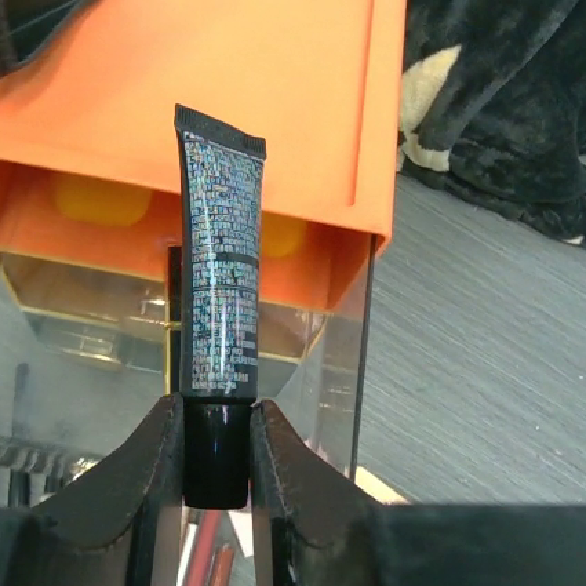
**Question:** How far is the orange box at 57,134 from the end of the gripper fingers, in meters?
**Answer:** 0.12 m

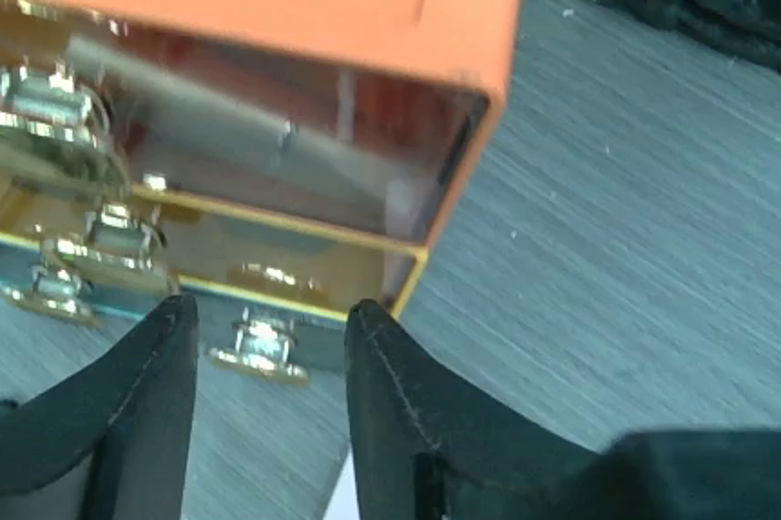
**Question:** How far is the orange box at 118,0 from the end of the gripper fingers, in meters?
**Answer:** 0.06 m

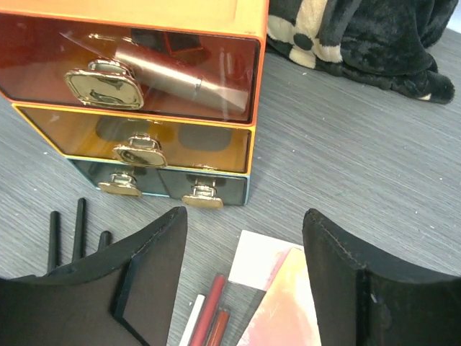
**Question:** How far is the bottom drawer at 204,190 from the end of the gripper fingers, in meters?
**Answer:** 0.15 m

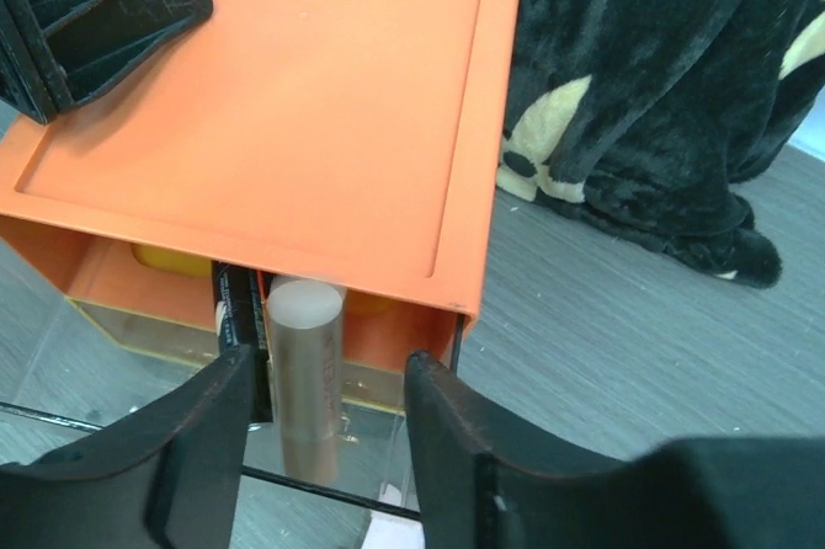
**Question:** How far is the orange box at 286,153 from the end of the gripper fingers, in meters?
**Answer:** 0.07 m

